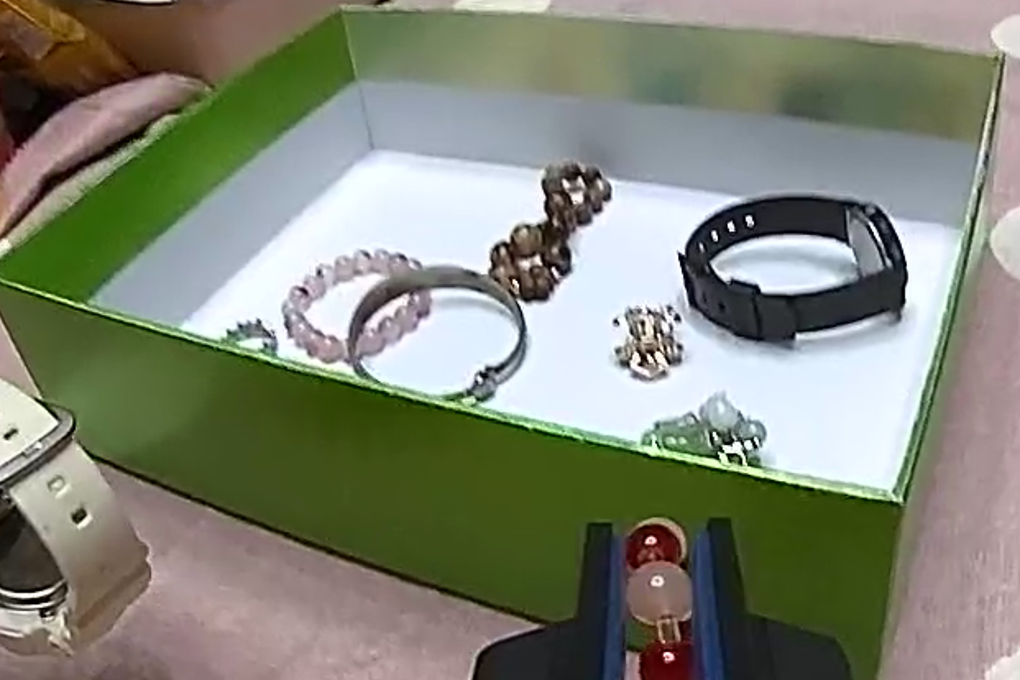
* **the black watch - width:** 70 mm
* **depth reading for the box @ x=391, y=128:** 435 mm
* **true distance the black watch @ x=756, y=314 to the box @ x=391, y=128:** 208 mm
